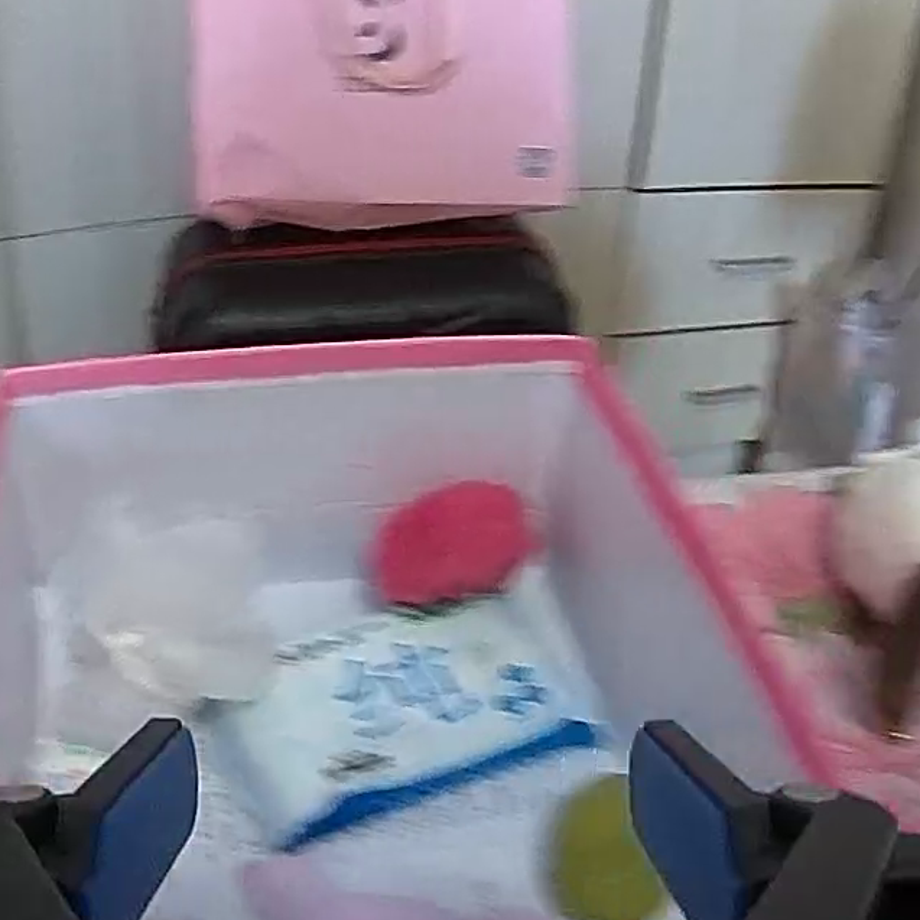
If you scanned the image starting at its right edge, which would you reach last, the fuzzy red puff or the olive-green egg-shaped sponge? the fuzzy red puff
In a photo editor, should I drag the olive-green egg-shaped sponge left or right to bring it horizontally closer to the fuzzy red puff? left
